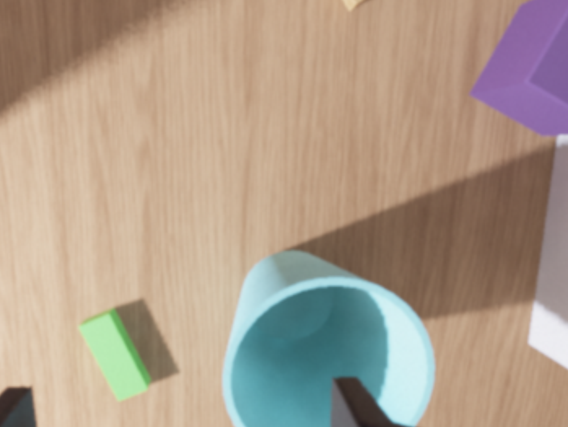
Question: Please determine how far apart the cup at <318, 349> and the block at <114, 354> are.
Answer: Approx. 127 mm.

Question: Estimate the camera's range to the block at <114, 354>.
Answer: Approx. 277 mm.

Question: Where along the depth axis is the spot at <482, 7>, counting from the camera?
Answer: Approx. 294 mm.

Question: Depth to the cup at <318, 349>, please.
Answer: Approx. 284 mm.

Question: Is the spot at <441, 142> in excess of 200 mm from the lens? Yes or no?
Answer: Yes.

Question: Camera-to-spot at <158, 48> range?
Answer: Approx. 271 mm.

